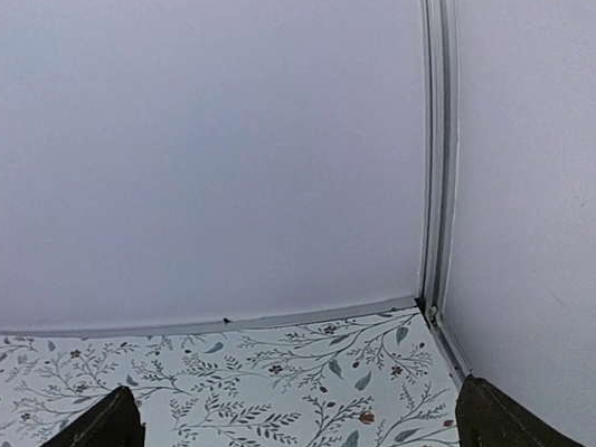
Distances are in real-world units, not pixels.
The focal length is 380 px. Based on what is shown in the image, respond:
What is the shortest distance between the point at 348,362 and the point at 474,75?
0.356m

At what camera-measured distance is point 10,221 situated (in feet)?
1.457

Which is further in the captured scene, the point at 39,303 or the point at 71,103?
the point at 39,303

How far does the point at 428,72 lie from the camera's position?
1.324ft

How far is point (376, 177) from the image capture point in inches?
18.32

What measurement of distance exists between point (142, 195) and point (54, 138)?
0.140 metres

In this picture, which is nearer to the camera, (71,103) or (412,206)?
(71,103)

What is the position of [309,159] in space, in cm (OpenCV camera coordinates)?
(1.3, -7.6, 44.8)

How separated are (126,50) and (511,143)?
41.4 centimetres

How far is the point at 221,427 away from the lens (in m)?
0.362

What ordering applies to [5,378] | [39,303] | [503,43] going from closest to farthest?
[503,43], [5,378], [39,303]

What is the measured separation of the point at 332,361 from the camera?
43.8 centimetres

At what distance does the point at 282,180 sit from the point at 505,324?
305 millimetres

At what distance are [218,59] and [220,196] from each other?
0.535 ft

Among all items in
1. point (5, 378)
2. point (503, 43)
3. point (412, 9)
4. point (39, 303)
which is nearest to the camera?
point (503, 43)

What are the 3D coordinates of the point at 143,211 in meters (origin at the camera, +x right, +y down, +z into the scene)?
(-0.196, -0.014, 0.458)

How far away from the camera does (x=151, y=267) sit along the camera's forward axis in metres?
0.494

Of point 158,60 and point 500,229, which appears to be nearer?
point 500,229

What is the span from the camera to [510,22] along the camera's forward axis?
26.5cm

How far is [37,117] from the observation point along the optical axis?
0.389 m

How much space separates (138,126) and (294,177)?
0.198 metres

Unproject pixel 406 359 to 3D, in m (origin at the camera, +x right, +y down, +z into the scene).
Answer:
(0.129, 0.163, 0.424)

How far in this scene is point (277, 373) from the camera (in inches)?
16.85
